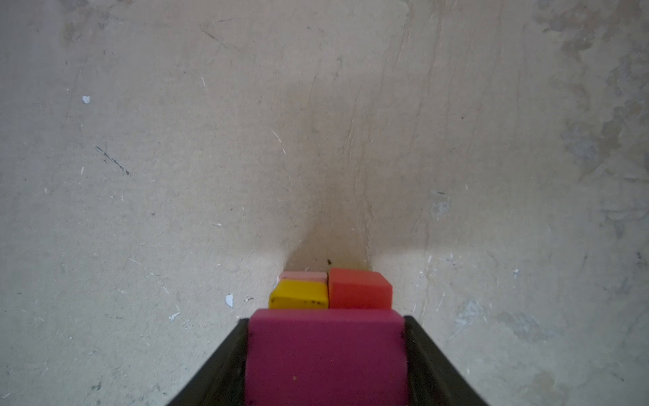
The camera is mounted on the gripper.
Along the camera's viewing axis, the magenta block located at 326,359 is 3.5 inches out.
Seen from the camera, the yellow block located at 298,293 lies at a depth of 4.4 inches.
The 3D distance between the point at 251,118 and the yellow block located at 298,293 comes to 4.5 inches.
Comparing the point at 158,54 and the red block located at 360,288, the smaller distance from the camera belongs to the red block located at 360,288.
